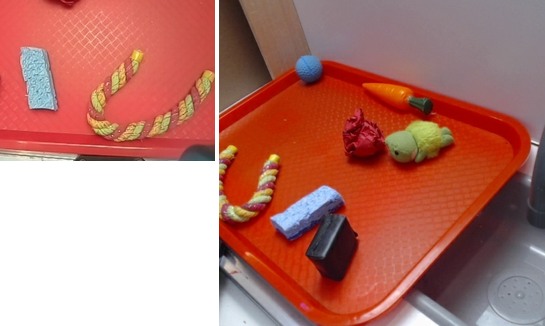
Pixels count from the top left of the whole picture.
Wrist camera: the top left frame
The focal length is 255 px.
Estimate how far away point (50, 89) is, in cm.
27.3
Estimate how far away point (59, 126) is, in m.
0.286
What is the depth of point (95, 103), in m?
0.272
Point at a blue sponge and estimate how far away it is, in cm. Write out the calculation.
Location: (38, 78)
Edges: (31, 47), (44, 109)
Span in pixels = sqrt((44 - 31)**2 + (109 - 47)**2) = 63 px
True span ~ 6.9 cm
Distance = focal length * true span / span in pixels = 255 * 6.9 / 63 = 27.9 cm
